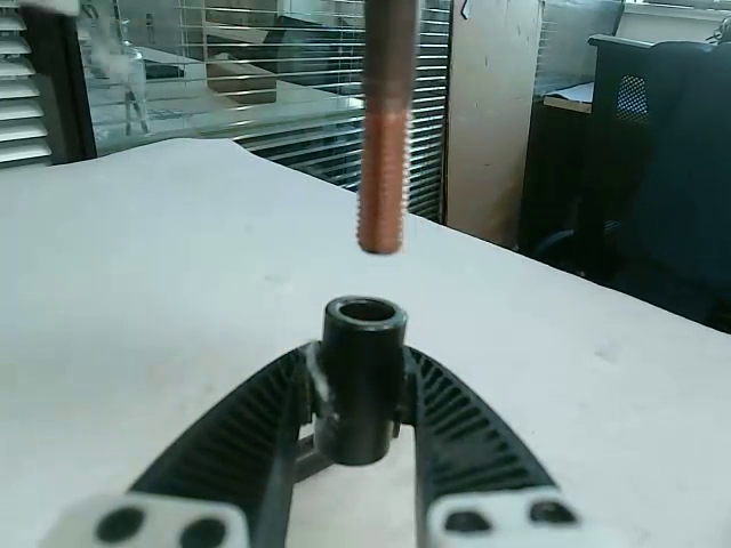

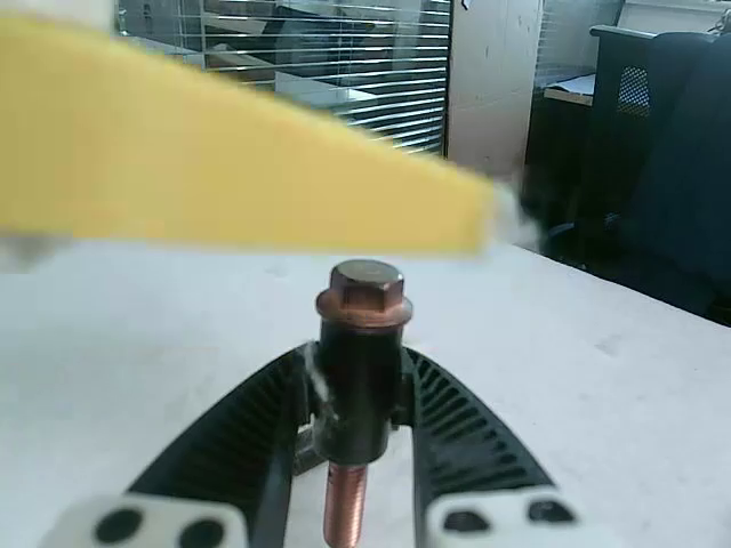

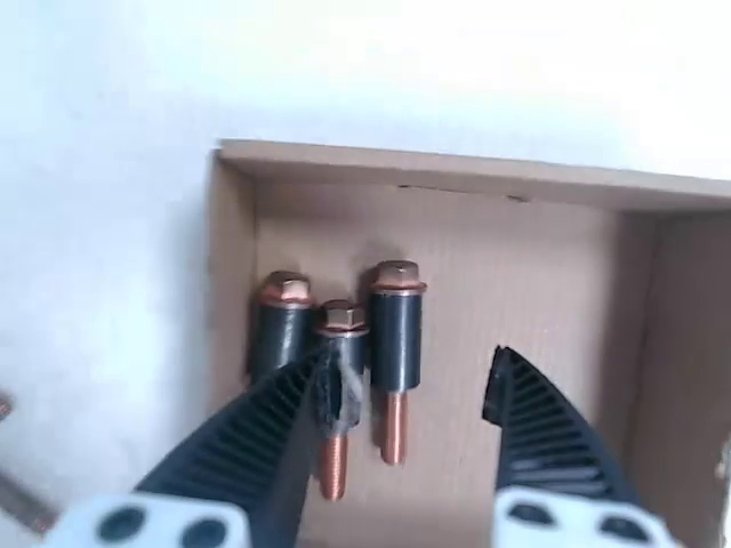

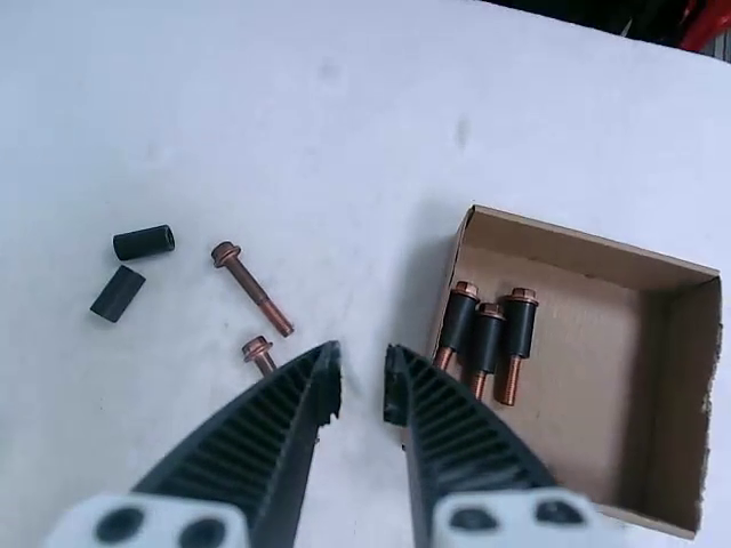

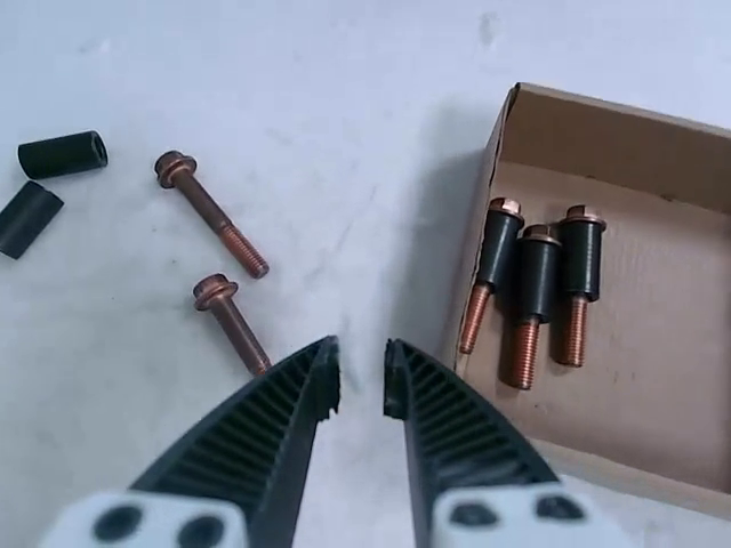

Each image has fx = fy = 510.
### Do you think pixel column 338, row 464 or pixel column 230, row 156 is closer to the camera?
pixel column 338, row 464

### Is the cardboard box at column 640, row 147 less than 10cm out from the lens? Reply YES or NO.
NO

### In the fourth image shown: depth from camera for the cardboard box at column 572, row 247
about 33cm

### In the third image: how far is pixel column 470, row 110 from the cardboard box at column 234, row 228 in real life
about 9cm

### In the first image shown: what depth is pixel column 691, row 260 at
about 57cm

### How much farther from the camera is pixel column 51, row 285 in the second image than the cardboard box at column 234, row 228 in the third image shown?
20cm

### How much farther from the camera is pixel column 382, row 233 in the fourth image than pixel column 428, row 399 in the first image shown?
24cm

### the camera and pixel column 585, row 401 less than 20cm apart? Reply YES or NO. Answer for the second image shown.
NO

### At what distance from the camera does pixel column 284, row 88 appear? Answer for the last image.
about 28cm

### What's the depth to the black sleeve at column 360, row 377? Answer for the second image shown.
about 12cm

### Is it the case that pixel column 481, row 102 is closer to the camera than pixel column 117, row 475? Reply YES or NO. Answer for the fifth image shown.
NO

